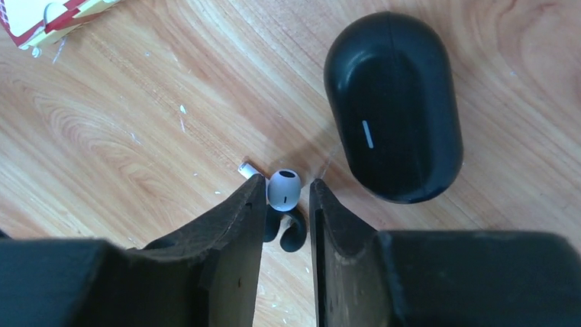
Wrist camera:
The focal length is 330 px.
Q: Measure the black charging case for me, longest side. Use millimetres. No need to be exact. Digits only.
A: 64
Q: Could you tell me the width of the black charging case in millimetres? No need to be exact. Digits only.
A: 38
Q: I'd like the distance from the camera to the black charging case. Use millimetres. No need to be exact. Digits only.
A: 100
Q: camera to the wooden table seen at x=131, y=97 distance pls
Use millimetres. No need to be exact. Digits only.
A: 162
